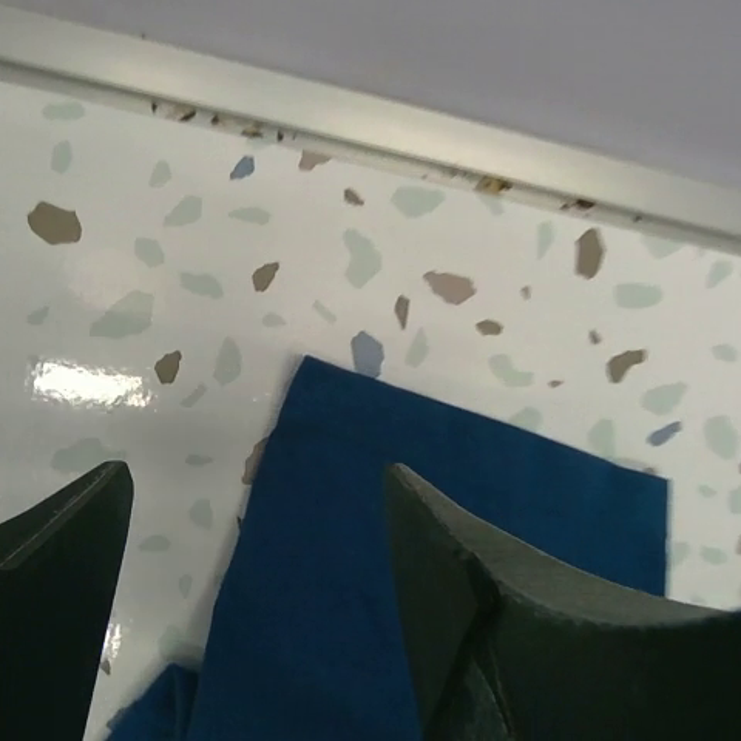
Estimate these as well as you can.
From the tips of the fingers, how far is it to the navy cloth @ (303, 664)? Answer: Approx. 10.8 centimeters.
